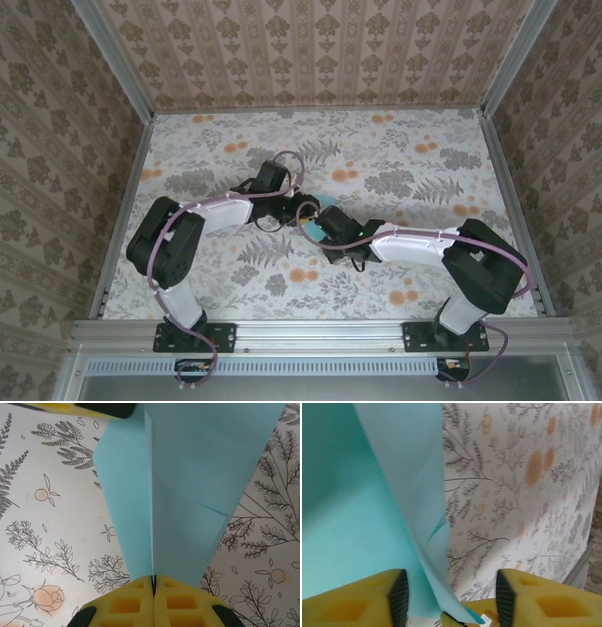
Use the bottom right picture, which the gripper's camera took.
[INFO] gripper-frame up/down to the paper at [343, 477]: up 23mm
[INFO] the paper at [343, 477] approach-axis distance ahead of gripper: 38mm
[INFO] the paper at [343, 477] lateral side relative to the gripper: left
